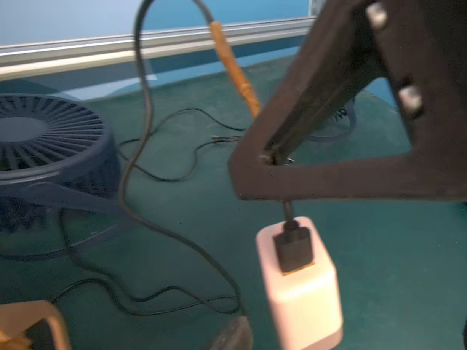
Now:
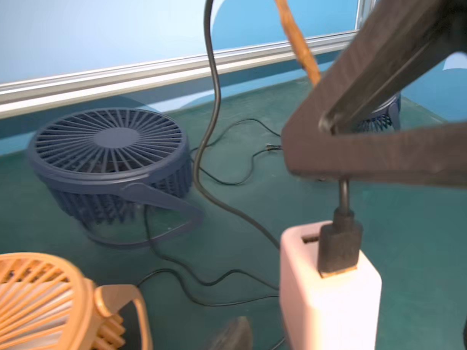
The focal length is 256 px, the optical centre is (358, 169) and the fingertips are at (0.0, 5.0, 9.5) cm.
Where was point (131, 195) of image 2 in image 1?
[37, 197]
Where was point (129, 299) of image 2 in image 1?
[40, 317]
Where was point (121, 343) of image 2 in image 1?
out of view
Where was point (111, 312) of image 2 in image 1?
[10, 335]
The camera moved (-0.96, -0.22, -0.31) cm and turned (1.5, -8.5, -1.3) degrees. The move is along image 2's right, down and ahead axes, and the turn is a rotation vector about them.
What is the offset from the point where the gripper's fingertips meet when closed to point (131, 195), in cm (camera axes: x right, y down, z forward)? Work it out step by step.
Same point in image 1: (37, 197)
Lens distortion: small, but non-square pixels can throw off triangulation
Depth ≈ 23.9 cm
Right of the camera ≈ -21.1 cm
Down from the camera ≈ 2.2 cm
From the fingertips = (right, down, depth) - fingertips = (-21.1, 2.2, 23.9) - (0.0, 5.0, 9.5) = (-21.1, -2.8, 14.4) cm
Would the fingertips close on that exact spot? no
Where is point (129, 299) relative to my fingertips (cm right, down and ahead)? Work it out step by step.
Same point in image 1: (40, 317)
Lens distortion: small, but non-square pixels can throw off triangulation
Depth ≈ 21.2 cm
Right of the camera ≈ -19.0 cm
Down from the camera ≈ 10.1 cm
From the fingertips = (right, down, depth) - fingertips = (-19.0, 10.1, 21.2) - (0.0, 5.0, 9.5) = (-19.0, 5.1, 11.7) cm
Would the fingertips close on that exact spot? no
